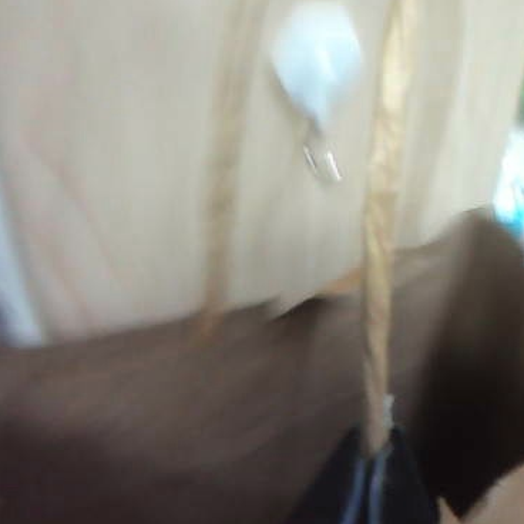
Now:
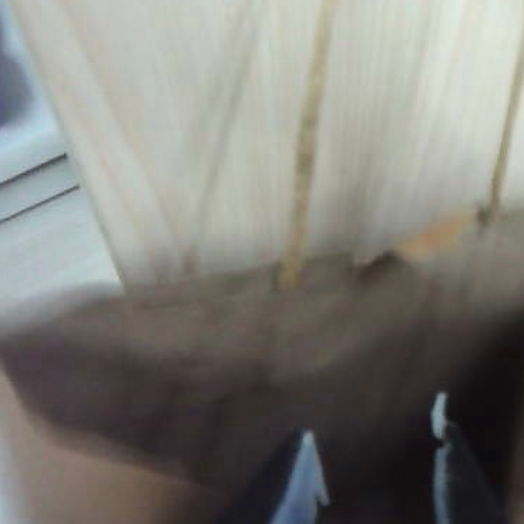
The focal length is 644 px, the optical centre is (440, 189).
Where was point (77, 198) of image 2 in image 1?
hidden
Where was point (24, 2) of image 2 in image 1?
[60, 316]
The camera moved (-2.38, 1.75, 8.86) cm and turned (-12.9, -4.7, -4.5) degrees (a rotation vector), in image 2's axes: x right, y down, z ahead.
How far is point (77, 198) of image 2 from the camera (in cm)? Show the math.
In image 1: hidden, so can't triangulate
Depth: about 32.8 cm
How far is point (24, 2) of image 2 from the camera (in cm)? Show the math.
In image 1: (60, 316)
Lens distortion: small
Corrected for the turn = (60, 316) rotated by (12.9, 4.7, 4.5) degrees = (130, 141)
Shift in y = 141 - 2 = 139 px
Pixels from centre = 141 - 189 = -48 px
Depth = (focal length * move down - pixels from centre * move ahead) / shift = (644 * 1.75 - (-48) * 8.86) / 139 = (1127 - (-425.28)) / 139 = 1552.28 / 139 = 11.2 cm
